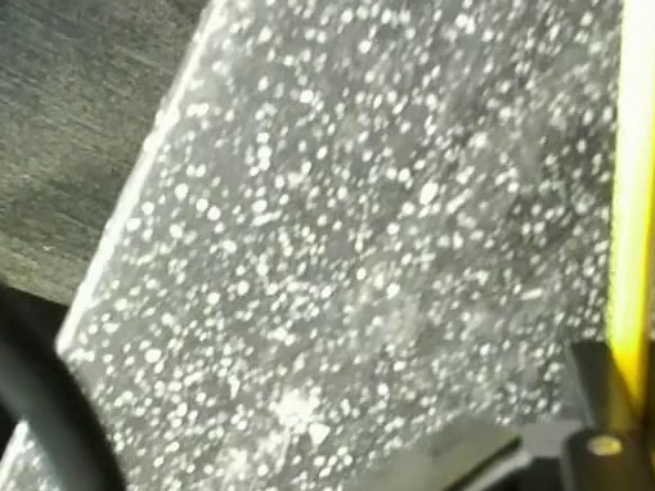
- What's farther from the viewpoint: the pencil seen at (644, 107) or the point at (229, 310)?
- the point at (229, 310)
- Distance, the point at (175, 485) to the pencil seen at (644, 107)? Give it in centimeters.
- around 16.6 centimeters
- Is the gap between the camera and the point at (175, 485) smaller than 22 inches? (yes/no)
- yes
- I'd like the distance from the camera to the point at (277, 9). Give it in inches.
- around 8.6 inches
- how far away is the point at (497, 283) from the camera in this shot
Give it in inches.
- around 9.3 inches
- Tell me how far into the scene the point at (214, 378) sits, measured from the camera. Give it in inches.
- around 9.7 inches
